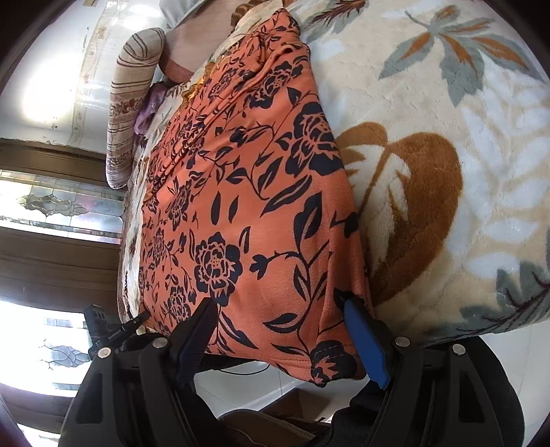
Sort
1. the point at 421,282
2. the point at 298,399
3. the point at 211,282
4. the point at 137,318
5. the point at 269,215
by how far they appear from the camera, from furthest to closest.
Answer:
the point at 298,399
the point at 137,318
the point at 211,282
the point at 269,215
the point at 421,282

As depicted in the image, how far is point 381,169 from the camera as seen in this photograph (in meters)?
0.109

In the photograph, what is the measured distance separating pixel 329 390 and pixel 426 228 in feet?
2.028

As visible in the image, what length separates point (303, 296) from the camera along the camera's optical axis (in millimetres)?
132

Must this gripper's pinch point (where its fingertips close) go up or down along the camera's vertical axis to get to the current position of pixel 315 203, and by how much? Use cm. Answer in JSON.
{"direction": "up", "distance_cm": 6.1}

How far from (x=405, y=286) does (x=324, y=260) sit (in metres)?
0.050

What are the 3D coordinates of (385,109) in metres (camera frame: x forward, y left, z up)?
(0.107, -0.071, 0.089)

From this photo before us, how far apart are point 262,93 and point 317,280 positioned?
205 millimetres

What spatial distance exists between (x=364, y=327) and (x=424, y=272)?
4.4 cm

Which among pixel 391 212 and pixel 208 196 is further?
pixel 208 196

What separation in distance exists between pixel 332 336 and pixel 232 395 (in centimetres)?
103.7

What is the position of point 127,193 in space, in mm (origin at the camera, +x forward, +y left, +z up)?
(753, 681, 218)

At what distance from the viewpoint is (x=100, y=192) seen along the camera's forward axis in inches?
37.75

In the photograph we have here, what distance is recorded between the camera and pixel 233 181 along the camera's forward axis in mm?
195

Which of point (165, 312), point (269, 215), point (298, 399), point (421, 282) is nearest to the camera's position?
point (421, 282)

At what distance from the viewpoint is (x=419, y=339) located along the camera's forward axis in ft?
0.302

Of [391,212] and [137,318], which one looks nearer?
[391,212]

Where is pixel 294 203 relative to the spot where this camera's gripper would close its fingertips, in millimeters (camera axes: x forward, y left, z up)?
(12, -9, 63)

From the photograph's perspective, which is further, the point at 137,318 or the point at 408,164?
the point at 137,318

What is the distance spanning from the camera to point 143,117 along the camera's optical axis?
1.821 ft

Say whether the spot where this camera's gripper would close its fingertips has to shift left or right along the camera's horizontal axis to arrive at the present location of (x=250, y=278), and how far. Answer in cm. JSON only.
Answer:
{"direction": "left", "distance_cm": 2.3}

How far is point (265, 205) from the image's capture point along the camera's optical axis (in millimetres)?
160

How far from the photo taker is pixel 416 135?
3.68 inches

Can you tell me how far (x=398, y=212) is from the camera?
0.332ft

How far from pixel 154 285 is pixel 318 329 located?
0.327 metres

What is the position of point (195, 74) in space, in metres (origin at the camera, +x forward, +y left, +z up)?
(0.459, 0.256, 0.515)

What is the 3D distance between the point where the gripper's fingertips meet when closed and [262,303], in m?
0.031
